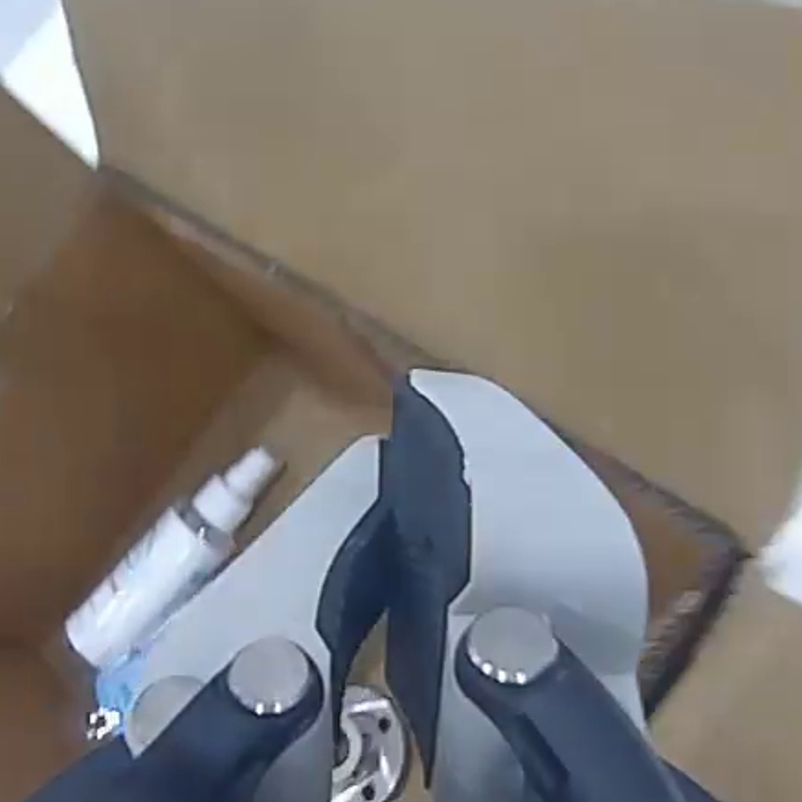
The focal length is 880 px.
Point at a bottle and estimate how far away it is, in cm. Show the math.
Location: (186, 547)
Opposite edges: (78, 654), (275, 457)
Size in the image = sqrt((275 - 78)**2 + (654 - 457)**2) = 279 px
Physical size ~ 13.6 cm
Depth = focal length * physical size / size in the image = 880 * 13.6 / 279 = 42.9 cm
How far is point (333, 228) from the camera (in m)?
0.27
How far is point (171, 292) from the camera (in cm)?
42.0
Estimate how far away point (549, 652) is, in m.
0.09
